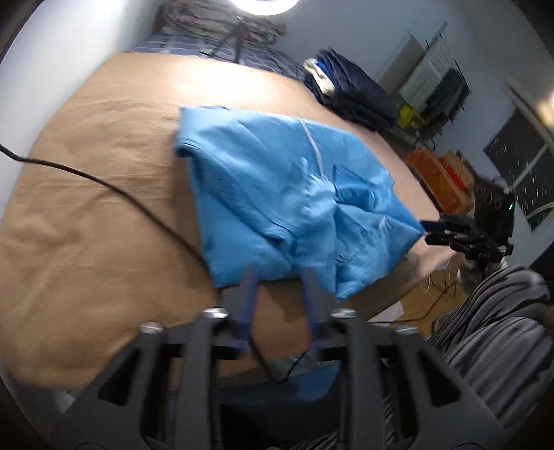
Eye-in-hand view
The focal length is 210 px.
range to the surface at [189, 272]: 171mm.
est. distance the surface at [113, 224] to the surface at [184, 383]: 177mm.
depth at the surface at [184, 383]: 43mm.
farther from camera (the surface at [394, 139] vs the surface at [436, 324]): The surface at [394, 139].
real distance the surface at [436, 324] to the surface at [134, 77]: 1367mm.
